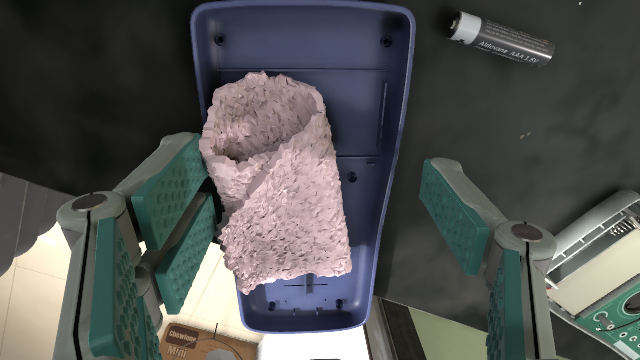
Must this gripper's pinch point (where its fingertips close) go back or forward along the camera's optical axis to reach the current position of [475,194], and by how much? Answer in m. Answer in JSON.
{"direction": "back", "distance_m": 0.019}

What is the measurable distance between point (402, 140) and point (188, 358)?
4.464 ft

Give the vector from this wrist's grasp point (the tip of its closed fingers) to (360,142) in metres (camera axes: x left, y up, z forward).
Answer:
(-0.020, 0.024, 0.032)

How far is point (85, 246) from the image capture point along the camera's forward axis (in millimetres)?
73

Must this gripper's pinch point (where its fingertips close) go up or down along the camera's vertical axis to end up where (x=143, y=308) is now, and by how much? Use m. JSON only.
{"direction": "down", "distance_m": 0.028}

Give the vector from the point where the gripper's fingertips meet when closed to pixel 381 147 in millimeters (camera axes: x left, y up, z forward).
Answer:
(-31, 22, 33)

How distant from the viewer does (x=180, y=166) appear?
11.4 centimetres

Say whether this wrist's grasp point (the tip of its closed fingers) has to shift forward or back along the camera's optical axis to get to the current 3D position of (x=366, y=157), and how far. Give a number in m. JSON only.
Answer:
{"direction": "forward", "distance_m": 0.033}

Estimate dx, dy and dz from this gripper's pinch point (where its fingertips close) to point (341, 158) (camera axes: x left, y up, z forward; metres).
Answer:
(-0.012, 0.016, 0.033)

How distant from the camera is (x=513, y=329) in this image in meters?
0.068

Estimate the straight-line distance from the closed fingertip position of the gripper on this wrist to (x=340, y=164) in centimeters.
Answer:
4.1

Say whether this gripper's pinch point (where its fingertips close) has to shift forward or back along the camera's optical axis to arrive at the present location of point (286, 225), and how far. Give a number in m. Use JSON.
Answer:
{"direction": "forward", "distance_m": 0.030}

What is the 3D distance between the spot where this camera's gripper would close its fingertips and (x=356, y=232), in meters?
0.064

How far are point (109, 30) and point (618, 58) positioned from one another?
0.710 feet

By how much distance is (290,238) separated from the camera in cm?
16.7

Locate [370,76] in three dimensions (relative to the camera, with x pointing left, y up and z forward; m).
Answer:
(-0.022, 0.045, 0.150)

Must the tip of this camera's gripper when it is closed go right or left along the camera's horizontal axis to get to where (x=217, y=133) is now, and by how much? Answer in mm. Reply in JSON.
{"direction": "left", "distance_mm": 39}

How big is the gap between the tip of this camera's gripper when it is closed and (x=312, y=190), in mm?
20

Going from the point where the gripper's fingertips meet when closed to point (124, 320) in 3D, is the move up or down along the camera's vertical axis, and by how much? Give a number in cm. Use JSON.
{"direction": "down", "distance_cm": 1.8}

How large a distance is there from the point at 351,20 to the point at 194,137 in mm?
77
